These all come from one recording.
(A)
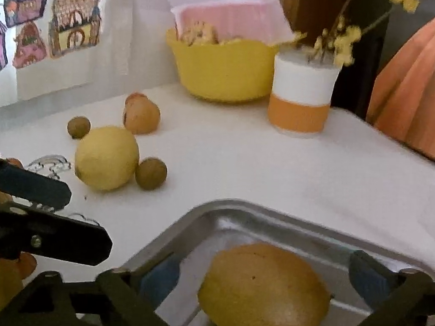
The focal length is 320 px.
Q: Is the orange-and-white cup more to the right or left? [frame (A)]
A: right
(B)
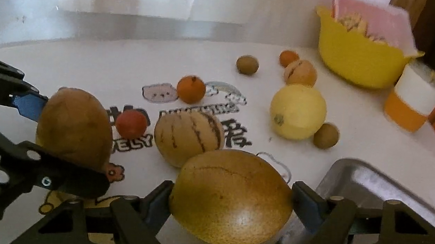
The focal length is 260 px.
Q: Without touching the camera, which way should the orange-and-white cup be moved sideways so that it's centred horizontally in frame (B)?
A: left
